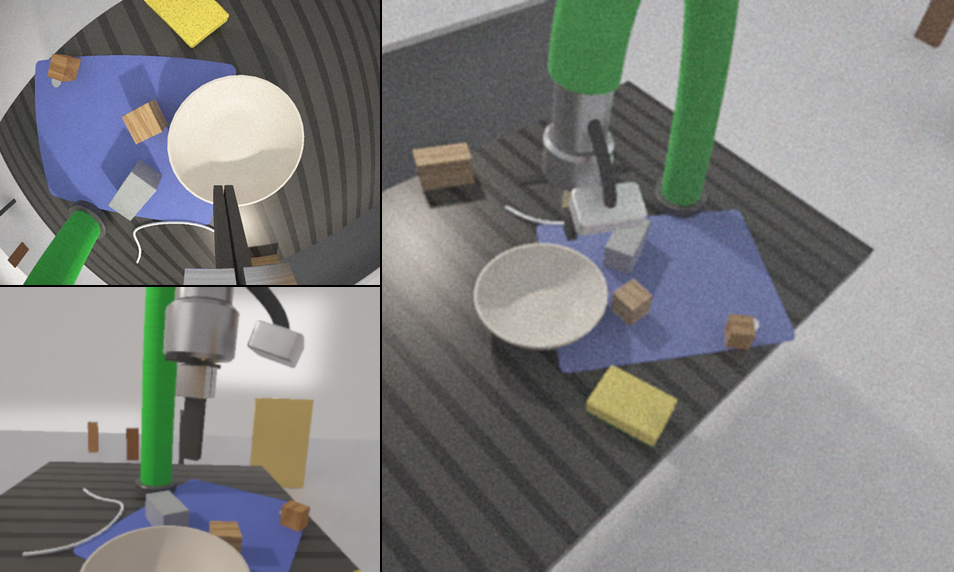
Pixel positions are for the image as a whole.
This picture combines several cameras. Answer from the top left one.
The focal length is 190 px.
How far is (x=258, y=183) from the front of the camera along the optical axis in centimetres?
26.4

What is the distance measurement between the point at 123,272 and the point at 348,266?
640mm

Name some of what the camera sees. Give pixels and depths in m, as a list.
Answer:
- sponge (191, 18): 0.197 m
- block (144, 121): 0.230 m
- bowl (236, 139): 0.266 m
- coin (56, 83): 0.256 m

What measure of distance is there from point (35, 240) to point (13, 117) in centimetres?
245.1

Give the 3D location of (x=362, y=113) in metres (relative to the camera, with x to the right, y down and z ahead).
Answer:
(0.307, -0.053, 0.240)

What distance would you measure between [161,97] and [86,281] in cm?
278.0

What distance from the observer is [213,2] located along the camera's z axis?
0.188 m

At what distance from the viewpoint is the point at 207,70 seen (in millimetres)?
243

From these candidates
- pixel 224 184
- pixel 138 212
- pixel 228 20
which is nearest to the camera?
pixel 228 20

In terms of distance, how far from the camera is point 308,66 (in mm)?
229

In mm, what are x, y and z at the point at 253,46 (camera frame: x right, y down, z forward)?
(83, -131, 228)

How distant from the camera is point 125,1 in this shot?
21.6 cm

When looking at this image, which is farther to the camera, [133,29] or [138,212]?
[138,212]

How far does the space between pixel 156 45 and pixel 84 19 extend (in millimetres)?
1104

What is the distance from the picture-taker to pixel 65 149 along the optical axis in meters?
0.295

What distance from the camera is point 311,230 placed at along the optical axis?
32.8cm

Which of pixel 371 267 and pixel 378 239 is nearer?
pixel 371 267

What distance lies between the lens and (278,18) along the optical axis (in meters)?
0.210
